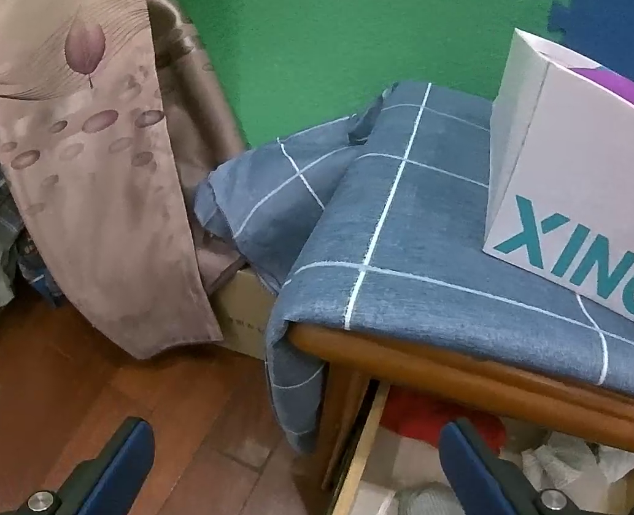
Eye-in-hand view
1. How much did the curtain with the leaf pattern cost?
I can't tell what the curtain cost from what I see.
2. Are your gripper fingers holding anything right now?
No, there is nothing between my gripper fingers.
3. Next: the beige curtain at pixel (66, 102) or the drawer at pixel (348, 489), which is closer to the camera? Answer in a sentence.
Depth-wise, of the beige curtain at pixel (66, 102) and the drawer at pixel (348, 489), the nearer is the drawer.
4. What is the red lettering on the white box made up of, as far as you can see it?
The lettering is teal, not red; it starts with XIN.
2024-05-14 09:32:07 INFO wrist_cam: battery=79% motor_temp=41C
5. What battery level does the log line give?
The log line gives a battery level of 79%.
